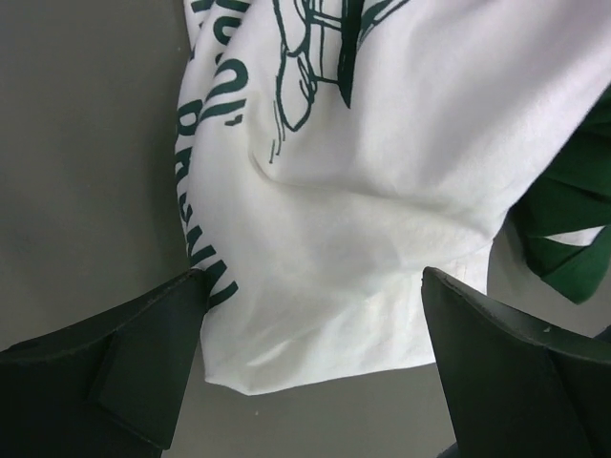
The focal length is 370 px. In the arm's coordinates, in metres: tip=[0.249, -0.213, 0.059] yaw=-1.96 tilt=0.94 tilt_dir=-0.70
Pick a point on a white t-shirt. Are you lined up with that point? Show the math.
White t-shirt: at (361, 140)
Going straight down, the gripper lands at: (301, 274)
Error right in the image ≈ 0.017 m
Error up in the image ≈ 0.054 m
Image right, in the arm's axes = (cos(yaw), sin(yaw)) = (cos(-1.96), sin(-1.96)) = (-0.379, -0.925)
Image up, in the arm's axes = (-sin(yaw), cos(yaw)) = (0.925, -0.379)
Move = error right × image right + error up × image up = 0.017 × (-0.379, -0.925) + 0.054 × (0.925, -0.379) = (0.044, -0.036) m
Target = tip + move = (0.249, -0.213) + (0.044, -0.036) = (0.293, -0.249) m
Length of the move = √(0.044² + (-0.036)²) = 0.057 m
Lined up (within 0.02 m)? 0.057 ≥ 0.02, so no
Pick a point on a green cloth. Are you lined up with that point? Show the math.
Green cloth: at (567, 199)
Going straight down, the gripper lands at: (301, 274)
Error right in the image ≈ 0.166 m
Error up in the image ≈ 0.037 m
Image right, in the arm's axes = (cos(yaw), sin(yaw)) = (cos(-1.96), sin(-1.96)) = (-0.379, -0.925)
Image up, in the arm's axes = (-sin(yaw), cos(yaw)) = (0.925, -0.379)
Move = error right × image right + error up × image up = 0.166 × (-0.379, -0.925) + 0.037 × (0.925, -0.379) = (-0.029, -0.168) m
Target = tip + move = (0.249, -0.213) + (-0.029, -0.168) = (0.220, -0.381) m
Length of the move = √((-0.029)² + (-0.168)²) = 0.170 m
Lined up (within 0.02 m)? 0.170 ≥ 0.02, so no
